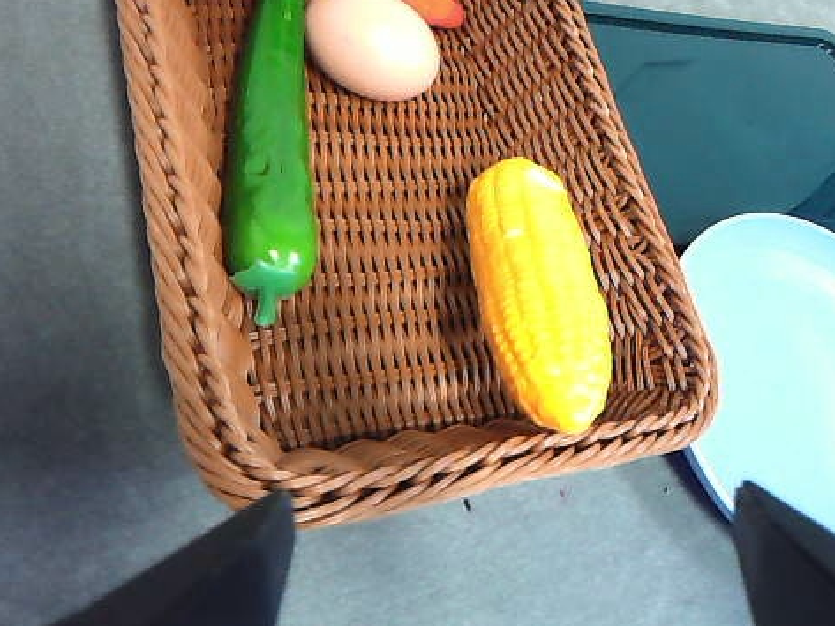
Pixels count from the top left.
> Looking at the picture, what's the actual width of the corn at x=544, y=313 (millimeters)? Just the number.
45
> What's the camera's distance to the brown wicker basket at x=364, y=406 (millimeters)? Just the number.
302
